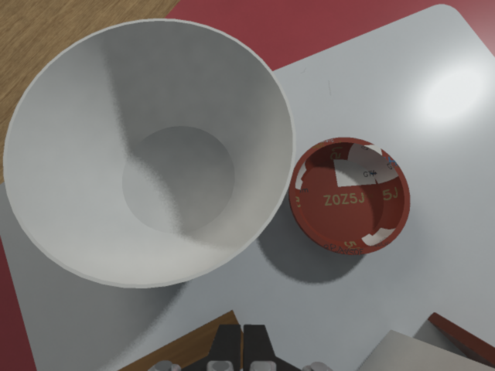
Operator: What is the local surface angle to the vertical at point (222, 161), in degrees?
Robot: Around 90°.
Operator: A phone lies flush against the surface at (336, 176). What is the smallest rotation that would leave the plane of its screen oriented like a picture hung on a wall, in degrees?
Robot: Around 90°.
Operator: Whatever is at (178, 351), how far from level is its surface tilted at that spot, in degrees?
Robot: Around 0°.
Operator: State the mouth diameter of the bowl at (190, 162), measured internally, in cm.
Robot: Around 12 cm.
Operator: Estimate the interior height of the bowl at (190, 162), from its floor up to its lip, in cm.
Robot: Around 6 cm.
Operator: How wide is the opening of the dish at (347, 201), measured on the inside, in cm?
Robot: Around 6 cm.
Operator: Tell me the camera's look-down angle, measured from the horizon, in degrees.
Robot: Around 74°.
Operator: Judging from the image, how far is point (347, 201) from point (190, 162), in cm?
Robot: Around 10 cm.
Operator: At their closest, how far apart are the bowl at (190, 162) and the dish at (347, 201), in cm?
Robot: Around 2 cm.
